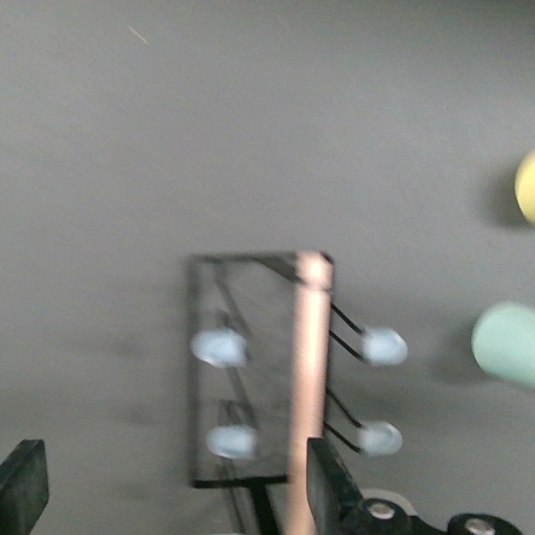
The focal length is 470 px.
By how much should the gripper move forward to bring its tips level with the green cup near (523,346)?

approx. 24.5 cm

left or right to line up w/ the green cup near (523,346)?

right

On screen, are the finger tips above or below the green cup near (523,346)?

below

